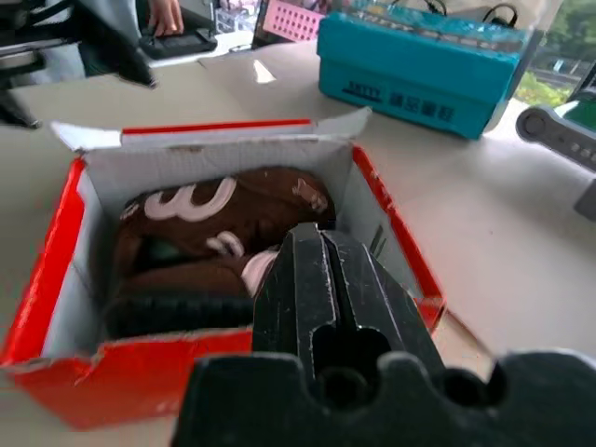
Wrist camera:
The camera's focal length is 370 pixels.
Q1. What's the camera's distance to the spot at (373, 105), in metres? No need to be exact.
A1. 0.46 m, roughly.

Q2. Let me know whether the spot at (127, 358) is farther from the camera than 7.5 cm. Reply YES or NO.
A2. YES.

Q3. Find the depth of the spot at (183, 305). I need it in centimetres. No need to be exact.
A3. Close to 17 cm.

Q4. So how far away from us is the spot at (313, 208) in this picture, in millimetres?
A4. Estimated at 241 mm.

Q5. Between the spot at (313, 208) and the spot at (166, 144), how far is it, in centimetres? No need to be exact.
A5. About 10 cm apart.

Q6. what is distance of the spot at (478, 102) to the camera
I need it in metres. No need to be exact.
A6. Somewhere near 0.39 m.

